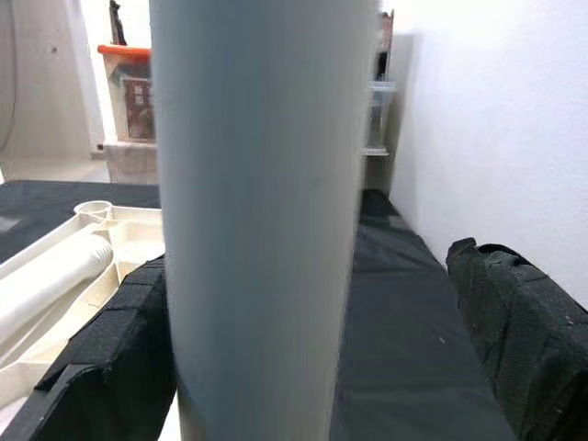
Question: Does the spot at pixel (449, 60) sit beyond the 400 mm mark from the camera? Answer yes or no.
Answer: Yes

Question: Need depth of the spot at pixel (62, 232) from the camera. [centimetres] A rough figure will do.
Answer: 53 cm

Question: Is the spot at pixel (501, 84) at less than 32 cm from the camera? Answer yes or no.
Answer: No

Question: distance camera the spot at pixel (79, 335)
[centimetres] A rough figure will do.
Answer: 6 cm

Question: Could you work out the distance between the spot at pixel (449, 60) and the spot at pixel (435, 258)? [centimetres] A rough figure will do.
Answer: 30 cm

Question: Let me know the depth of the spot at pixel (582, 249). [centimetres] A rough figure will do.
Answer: 32 cm

